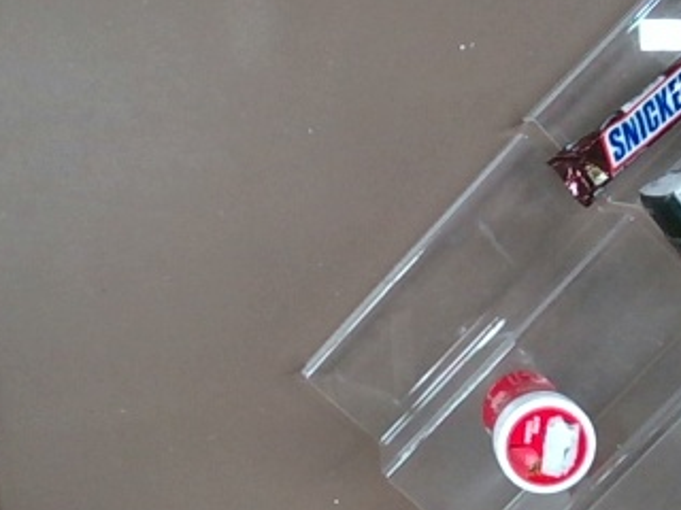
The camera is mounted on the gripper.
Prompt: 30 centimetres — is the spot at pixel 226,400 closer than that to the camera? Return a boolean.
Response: False

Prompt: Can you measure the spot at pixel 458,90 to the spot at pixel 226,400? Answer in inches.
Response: Best guess: 10.9 inches.

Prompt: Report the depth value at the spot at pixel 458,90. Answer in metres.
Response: Somewhere near 0.589 metres.

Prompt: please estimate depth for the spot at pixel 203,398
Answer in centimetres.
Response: Somewhere near 62.3 centimetres.

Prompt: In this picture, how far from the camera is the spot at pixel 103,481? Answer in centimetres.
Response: I'd estimate 63.5 centimetres.

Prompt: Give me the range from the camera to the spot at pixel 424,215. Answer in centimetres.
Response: 59.8 centimetres, roughly.

